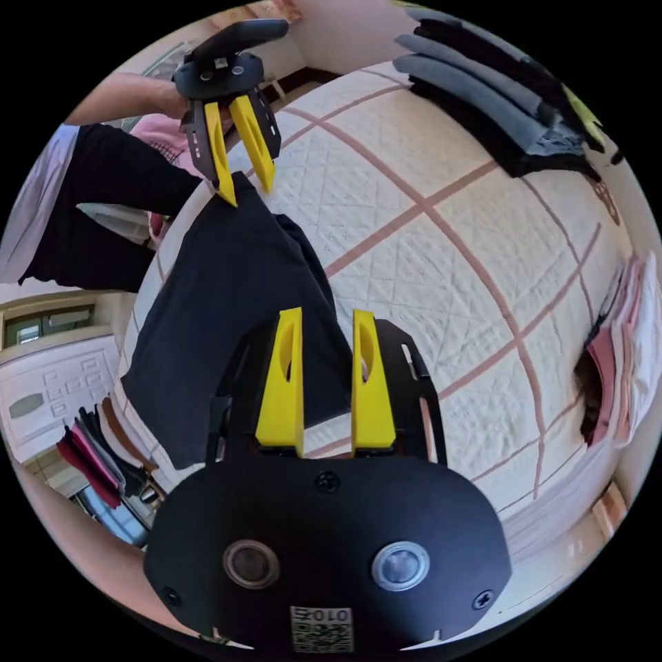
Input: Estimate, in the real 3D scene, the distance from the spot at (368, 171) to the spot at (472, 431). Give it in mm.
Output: Roughly 309 mm in a straight line.
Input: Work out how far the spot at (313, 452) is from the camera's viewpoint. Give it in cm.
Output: Approximately 22.2 cm.
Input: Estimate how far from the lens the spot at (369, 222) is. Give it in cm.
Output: About 16.6 cm from the camera.
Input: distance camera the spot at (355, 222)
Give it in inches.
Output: 6.6 in from the camera.
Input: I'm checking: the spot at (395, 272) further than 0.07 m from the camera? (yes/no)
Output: yes
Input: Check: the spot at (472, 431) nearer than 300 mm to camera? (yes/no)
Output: yes
